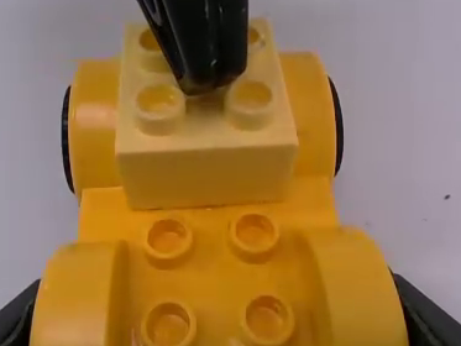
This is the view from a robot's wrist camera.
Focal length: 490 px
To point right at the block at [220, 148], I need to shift 0 mm left and 34 mm up.
